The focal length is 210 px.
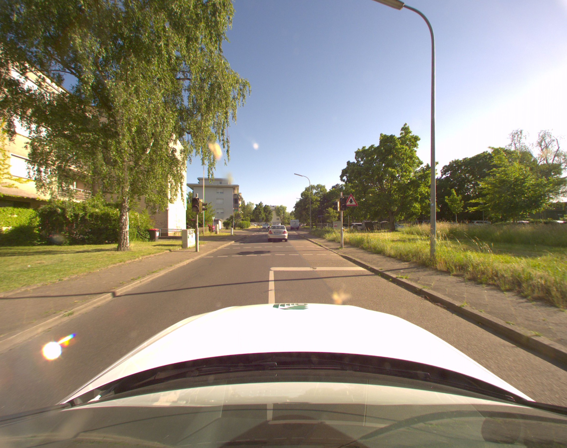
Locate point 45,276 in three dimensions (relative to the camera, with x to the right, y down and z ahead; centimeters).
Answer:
(-639, 141, 560)

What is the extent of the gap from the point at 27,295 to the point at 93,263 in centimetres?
338

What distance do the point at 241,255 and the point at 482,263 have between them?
9.03m

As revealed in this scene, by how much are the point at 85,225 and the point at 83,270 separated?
1083 centimetres

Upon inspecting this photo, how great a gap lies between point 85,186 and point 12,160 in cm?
1051

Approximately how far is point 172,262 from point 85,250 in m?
6.07

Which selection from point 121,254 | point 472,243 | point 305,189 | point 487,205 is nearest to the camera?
point 121,254

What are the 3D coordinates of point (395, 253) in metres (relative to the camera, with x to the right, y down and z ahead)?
(4.54, 1.27, 8.88)

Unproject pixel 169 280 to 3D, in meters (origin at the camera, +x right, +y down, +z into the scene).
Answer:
(-3.41, 1.64, 6.14)

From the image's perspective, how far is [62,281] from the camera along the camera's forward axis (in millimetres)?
5616

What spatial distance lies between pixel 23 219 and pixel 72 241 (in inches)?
202

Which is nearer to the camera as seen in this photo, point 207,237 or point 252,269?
point 252,269

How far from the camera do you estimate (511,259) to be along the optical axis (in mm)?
6288

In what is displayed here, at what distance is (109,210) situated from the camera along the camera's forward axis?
16.1 metres

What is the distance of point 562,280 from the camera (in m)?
4.10

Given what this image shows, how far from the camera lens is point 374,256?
934cm

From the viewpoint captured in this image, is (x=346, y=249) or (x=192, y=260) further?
(x=346, y=249)

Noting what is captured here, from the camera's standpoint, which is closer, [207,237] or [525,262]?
[525,262]

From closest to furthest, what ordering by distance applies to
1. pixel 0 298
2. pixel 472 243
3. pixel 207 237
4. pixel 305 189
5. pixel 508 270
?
1. pixel 0 298
2. pixel 508 270
3. pixel 472 243
4. pixel 207 237
5. pixel 305 189

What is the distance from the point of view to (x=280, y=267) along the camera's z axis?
24.2ft

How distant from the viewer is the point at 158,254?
1041 centimetres

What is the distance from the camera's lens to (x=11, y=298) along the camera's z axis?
4.39 meters

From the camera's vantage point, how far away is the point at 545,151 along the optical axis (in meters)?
30.2
